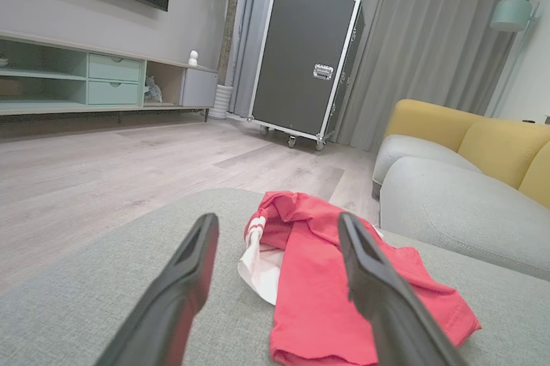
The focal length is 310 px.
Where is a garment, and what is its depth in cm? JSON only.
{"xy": [312, 298], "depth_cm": 27.2}
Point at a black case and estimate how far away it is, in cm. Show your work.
Pixel: (307, 60)
Edge pixels: (258, 57), (344, 73)
Apparent size = √((344 - 258)² + (73 - 57)²) = 87 px
Actual size ≈ 74.0 cm
Distance from the camera = focal length × actual size / apparent size = 310 × 74.0 / 87 = 263.7 cm
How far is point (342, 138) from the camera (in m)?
3.655
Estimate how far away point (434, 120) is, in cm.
258.6
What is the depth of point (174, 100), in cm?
251.6
